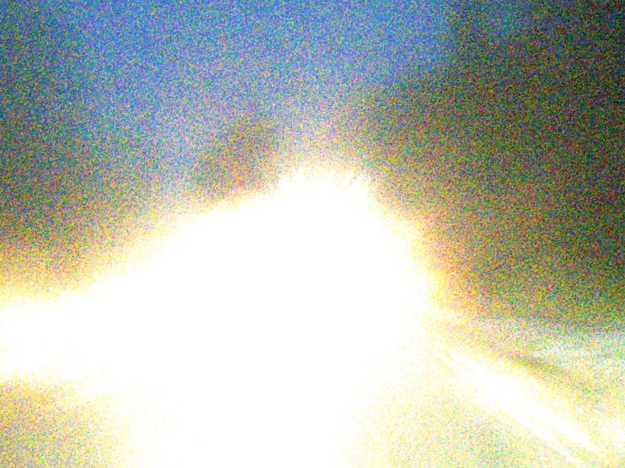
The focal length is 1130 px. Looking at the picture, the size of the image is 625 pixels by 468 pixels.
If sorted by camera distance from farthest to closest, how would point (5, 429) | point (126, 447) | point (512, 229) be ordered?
point (512, 229)
point (5, 429)
point (126, 447)

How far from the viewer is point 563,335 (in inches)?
885

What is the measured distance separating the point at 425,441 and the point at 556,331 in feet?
45.0

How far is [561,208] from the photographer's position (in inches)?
1422

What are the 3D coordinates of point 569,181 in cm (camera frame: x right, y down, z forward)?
(820, -159, 3570)

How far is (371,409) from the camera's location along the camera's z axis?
11968mm

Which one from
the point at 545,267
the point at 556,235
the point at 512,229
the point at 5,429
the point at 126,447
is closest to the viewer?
the point at 126,447

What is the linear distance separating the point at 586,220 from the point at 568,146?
2.31 m

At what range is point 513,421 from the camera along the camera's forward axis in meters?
11.1

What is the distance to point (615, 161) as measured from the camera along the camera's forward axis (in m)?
35.1

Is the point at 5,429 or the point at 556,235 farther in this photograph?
the point at 556,235

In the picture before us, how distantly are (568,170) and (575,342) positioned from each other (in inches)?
612

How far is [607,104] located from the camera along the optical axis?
116 feet

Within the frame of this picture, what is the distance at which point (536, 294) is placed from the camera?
137 feet

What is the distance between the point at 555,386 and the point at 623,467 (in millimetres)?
4617

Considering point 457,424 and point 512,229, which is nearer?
point 457,424

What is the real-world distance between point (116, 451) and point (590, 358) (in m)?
10.9

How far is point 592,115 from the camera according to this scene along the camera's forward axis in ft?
115

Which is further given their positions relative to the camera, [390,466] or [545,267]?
[545,267]

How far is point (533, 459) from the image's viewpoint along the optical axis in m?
8.82

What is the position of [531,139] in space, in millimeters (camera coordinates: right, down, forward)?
(7203, -2935, 36788)

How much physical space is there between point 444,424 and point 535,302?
32.2 meters

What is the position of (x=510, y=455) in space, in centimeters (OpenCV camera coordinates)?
(163, 174, 913)
